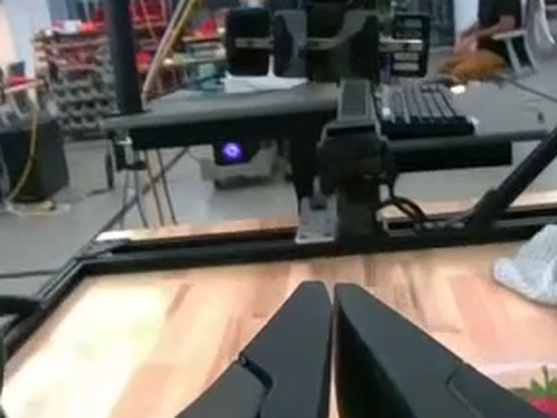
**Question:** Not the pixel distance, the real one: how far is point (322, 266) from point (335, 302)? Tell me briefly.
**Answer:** Just about 79.7 centimeters.

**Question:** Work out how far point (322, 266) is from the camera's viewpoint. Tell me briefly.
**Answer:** About 88.9 centimeters.

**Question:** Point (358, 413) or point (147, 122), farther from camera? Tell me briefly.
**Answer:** Point (147, 122), by depth.

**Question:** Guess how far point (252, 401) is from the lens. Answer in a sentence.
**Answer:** It's about 6.5 centimeters away.

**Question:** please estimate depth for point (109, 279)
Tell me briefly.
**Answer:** Roughly 95.7 centimeters.

